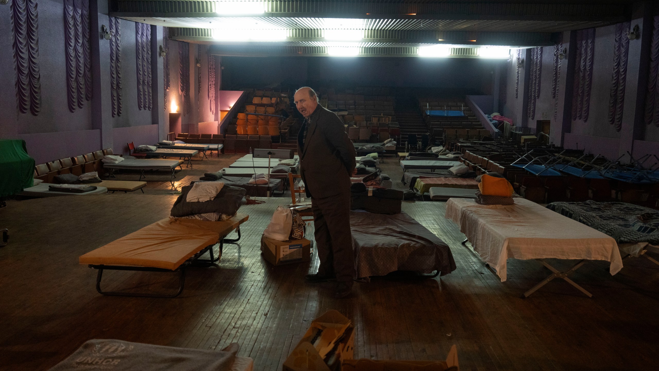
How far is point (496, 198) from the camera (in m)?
4.86
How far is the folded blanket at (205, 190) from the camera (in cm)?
475.0
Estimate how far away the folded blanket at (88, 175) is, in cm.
950.0
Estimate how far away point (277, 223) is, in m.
4.45
